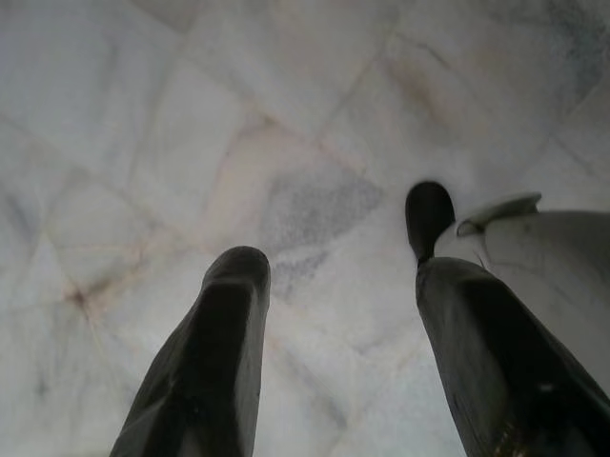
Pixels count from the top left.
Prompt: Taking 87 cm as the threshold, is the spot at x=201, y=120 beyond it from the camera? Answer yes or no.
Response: no

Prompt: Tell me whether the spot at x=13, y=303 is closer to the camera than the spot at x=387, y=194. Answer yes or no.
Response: no

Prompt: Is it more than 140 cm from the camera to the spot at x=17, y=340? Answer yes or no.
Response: no

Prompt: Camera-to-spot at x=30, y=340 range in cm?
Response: roughly 77.5 cm

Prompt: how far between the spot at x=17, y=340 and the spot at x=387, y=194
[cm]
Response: roughly 78.5 cm

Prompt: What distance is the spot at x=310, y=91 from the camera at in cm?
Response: roughly 61.2 cm

